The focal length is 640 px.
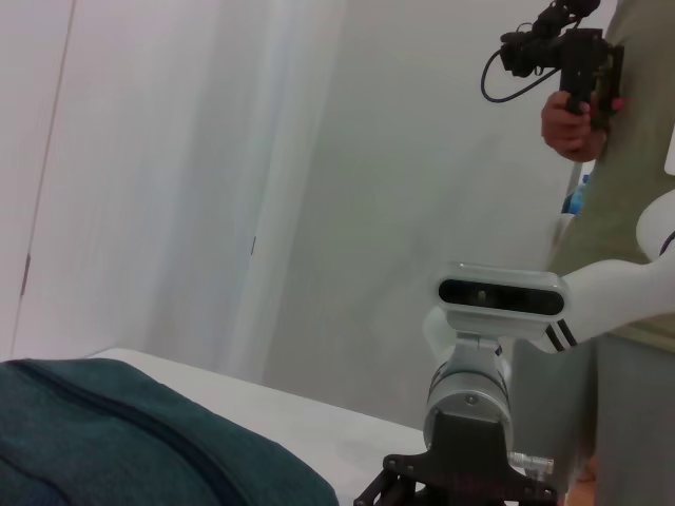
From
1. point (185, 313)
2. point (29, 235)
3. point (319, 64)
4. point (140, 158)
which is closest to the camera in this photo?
point (29, 235)

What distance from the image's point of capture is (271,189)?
1.377 meters

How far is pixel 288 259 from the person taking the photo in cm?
168.0

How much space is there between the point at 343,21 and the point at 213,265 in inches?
32.30

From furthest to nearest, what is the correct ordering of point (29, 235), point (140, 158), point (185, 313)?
point (185, 313) → point (140, 158) → point (29, 235)

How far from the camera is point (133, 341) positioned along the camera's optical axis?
36.57 inches

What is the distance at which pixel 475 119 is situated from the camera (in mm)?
1676

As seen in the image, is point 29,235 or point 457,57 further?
point 457,57

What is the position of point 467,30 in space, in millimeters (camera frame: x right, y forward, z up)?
(346, 1646, 572)

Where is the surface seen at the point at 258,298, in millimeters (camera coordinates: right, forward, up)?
(-169, 1493, -103)

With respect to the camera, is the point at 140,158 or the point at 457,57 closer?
the point at 140,158

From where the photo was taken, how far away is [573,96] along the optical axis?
0.824m

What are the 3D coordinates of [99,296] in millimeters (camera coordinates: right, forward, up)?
(-288, 805, -52)

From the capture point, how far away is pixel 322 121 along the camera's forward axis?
167.4cm

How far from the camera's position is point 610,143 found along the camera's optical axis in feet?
2.991

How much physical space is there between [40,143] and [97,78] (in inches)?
4.21

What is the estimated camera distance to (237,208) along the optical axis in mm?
1209

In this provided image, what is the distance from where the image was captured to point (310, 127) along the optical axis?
5.128 feet

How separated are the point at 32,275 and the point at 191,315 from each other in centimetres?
46.3

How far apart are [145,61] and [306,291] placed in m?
0.996

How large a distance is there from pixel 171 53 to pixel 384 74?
0.934 metres

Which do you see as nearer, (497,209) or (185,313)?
(185,313)

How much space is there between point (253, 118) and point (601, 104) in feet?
1.934
